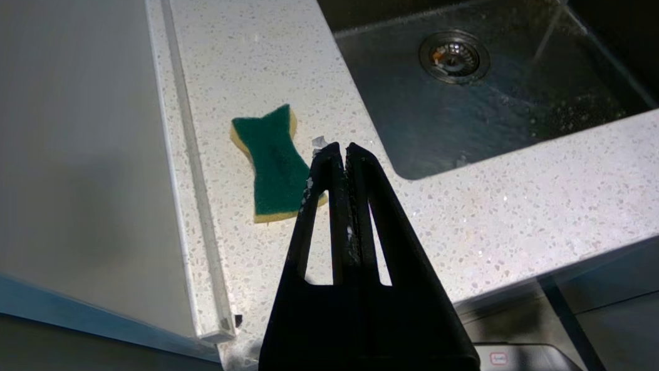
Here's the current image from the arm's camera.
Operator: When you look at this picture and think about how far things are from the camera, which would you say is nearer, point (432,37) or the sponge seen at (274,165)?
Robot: the sponge seen at (274,165)
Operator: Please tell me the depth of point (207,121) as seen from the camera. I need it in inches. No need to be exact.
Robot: about 16 inches
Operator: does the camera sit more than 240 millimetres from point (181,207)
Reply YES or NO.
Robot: YES
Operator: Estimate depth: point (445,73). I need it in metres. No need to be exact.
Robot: about 0.70 metres
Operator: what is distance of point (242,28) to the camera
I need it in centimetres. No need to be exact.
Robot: about 46 centimetres
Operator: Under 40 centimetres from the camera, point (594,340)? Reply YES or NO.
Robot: NO
